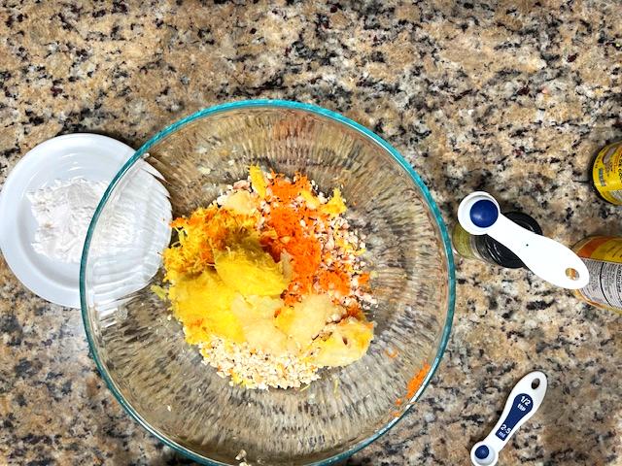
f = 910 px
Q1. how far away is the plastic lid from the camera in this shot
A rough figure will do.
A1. 70 centimeters

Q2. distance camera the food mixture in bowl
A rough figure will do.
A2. 69 centimeters

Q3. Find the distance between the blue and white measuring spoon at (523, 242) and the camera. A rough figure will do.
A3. 68 centimeters

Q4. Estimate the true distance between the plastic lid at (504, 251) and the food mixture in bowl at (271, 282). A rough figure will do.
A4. 18 centimeters

